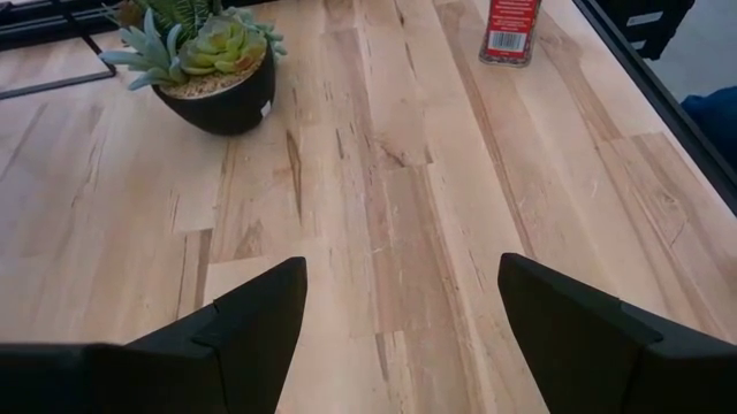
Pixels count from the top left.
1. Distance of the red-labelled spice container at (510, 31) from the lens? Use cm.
I'd say 32.3 centimeters.
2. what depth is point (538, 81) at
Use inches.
Maybe 13.2 inches.
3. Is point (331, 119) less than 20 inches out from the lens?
Yes
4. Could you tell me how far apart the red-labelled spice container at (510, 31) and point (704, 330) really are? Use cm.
The distance is about 26.1 centimeters.
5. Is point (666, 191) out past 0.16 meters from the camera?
Yes
